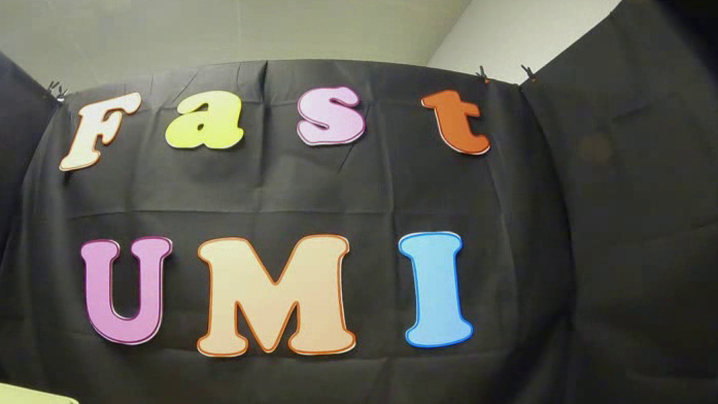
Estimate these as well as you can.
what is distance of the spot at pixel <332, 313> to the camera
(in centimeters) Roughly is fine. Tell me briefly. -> It's roughly 74 centimeters from the lens.
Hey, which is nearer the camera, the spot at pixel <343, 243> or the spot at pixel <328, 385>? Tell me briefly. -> The spot at pixel <328, 385>, I think.
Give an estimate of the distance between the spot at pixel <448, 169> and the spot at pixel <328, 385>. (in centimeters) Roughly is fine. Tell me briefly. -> Just about 76 centimeters.
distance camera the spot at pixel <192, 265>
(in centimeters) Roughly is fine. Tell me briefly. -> Close to 73 centimeters.
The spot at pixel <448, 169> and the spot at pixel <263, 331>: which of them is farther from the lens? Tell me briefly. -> The spot at pixel <448, 169>, I'd say.
